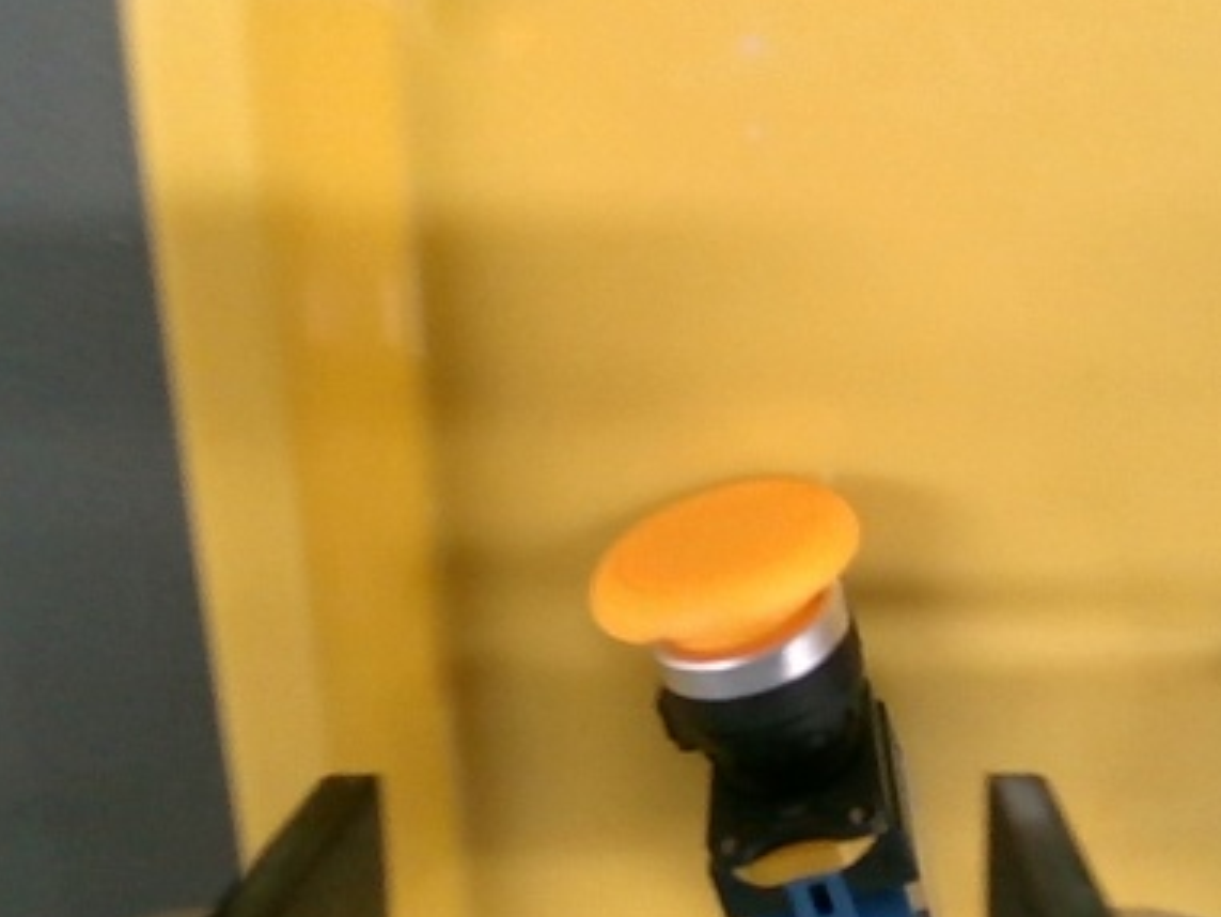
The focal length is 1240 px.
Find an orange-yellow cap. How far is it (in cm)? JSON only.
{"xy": [725, 569], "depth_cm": 17.0}
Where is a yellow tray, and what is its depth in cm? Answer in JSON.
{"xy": [1168, 145], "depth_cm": 17.9}
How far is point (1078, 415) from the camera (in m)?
0.192
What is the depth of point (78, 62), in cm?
18.2
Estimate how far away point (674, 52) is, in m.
0.176
